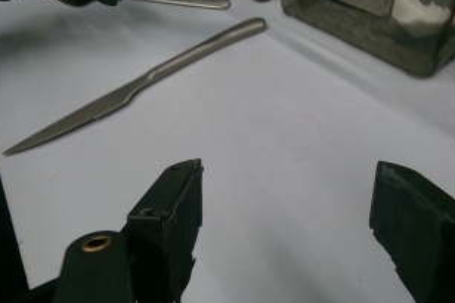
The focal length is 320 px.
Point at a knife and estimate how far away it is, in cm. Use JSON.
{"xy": [135, 84], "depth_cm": 25.9}
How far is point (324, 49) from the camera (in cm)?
25.0
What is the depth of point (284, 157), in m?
0.194
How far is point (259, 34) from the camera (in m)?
0.278
